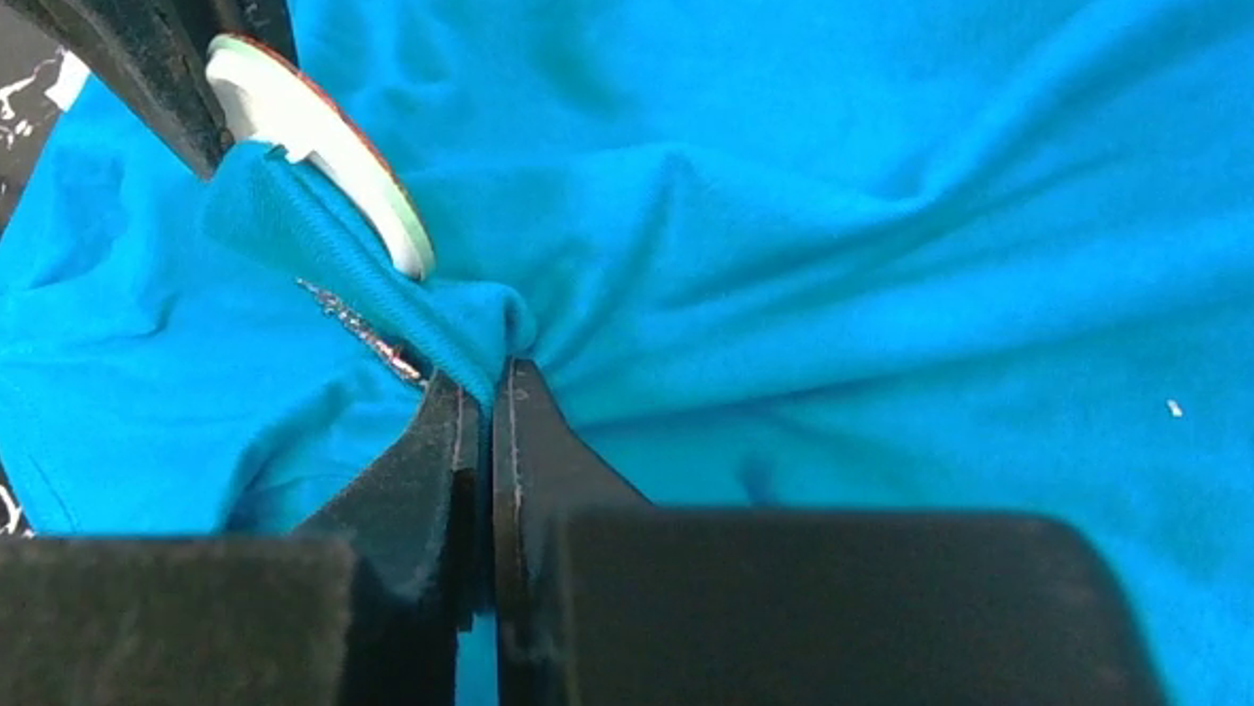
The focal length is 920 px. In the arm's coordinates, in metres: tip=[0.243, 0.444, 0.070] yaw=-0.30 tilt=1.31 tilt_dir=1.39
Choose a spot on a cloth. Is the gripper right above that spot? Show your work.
Cloth: pixel (855, 54)
Where the gripper would land: (454, 369)
Error right in the picture ≈ 0.071 m
Error up in the picture ≈ 0.072 m
Picture right, in the arm's axes = (cos(yaw), sin(yaw)) = (cos(-0.30), sin(-0.30)) = (0.955, -0.296)
Picture up, in the arm's axes = (-sin(yaw), cos(yaw)) = (0.296, 0.955)
Move = error right × picture right + error up × picture up = 0.071 × (0.955, -0.296) + 0.072 × (0.296, 0.955) = (0.089, 0.048) m
Goal = tip + move = (0.243, 0.444) + (0.089, 0.048) = (0.332, 0.492) m
Length of the move = √(0.089² + 0.048²) = 0.101 m
Lined up (within 0.02 m)? 0.101 ≥ 0.02, so no
